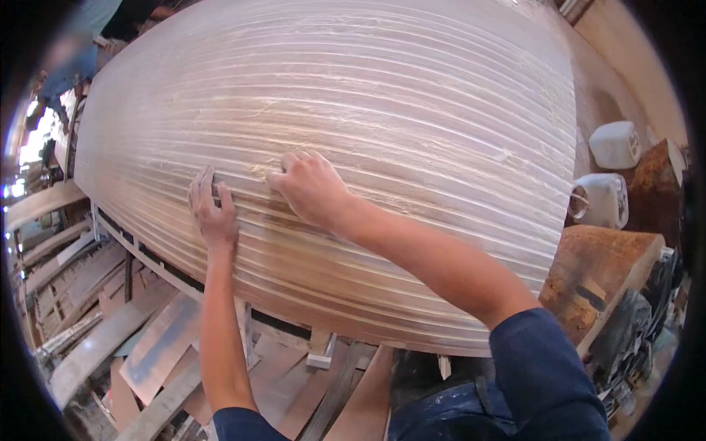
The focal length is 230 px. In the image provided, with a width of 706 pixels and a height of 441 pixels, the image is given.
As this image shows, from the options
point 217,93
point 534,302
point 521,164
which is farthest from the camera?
point 217,93

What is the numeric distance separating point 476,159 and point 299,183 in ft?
0.84

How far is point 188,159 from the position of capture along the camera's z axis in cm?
36.0

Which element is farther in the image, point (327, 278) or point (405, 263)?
point (327, 278)

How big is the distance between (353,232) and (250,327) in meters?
0.40

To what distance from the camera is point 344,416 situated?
2.222 feet

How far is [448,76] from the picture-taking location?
0.908 ft

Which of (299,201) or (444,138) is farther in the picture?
(444,138)

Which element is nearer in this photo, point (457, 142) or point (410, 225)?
point (410, 225)

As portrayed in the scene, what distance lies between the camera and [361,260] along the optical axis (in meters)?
0.35

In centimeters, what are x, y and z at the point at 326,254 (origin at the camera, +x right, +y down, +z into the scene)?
(-4.3, 5.3, 35.3)

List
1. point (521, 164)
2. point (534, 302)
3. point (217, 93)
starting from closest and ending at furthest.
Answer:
1. point (534, 302)
2. point (521, 164)
3. point (217, 93)

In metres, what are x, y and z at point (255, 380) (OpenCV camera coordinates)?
(-0.569, 0.920, 0.980)

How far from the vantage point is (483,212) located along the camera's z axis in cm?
30.5

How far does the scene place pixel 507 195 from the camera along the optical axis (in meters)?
0.29

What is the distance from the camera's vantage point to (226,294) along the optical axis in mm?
303

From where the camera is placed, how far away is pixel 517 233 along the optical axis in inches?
11.76

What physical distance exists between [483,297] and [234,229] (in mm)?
378

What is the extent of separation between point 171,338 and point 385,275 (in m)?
1.59

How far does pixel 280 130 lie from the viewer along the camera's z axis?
32.7cm

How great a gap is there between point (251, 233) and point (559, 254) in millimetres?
1071

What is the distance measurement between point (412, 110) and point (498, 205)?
0.20 meters

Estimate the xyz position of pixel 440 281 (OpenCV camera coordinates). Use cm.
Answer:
(9.6, 6.6, 22.9)
